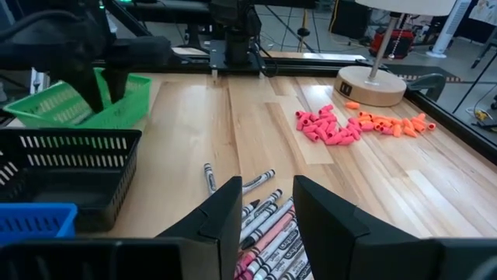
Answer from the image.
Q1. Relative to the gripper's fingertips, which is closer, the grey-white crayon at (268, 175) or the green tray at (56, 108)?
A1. the grey-white crayon

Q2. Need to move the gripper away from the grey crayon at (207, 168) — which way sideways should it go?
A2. right

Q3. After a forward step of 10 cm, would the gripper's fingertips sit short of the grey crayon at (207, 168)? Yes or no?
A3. yes

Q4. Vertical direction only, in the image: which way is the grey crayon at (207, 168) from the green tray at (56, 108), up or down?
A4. down

